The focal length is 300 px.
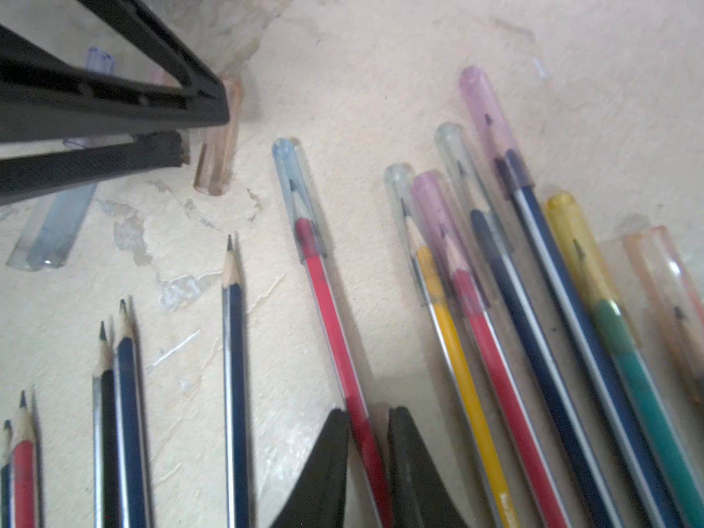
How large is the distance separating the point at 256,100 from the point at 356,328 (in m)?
0.102

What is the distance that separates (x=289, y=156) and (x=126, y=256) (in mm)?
83

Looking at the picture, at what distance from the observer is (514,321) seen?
0.091 meters

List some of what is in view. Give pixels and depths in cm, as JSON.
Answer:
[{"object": "red pencil", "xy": [330, 310], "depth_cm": 10.6}, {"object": "blue cover", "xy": [293, 183], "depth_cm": 12.0}]

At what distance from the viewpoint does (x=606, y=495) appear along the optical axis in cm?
7.7

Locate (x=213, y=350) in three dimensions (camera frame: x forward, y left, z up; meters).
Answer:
(0.118, 0.053, -0.031)

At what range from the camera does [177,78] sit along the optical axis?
10.5 centimetres

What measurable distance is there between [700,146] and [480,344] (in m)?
0.095

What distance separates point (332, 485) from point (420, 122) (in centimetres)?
11.2

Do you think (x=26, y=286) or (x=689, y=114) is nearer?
(x=689, y=114)

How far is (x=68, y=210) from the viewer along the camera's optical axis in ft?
0.463

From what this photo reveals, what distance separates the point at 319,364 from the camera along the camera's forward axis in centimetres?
10.8

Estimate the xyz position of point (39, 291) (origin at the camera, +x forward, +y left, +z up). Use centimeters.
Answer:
(14.2, 14.0, -1.1)

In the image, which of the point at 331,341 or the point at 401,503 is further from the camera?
the point at 331,341

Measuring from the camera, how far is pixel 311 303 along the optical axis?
11.2 centimetres

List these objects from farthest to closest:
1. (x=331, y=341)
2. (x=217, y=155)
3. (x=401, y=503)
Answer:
(x=217, y=155) → (x=331, y=341) → (x=401, y=503)

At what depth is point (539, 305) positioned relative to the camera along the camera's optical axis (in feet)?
0.311

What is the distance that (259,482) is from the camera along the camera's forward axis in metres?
0.106
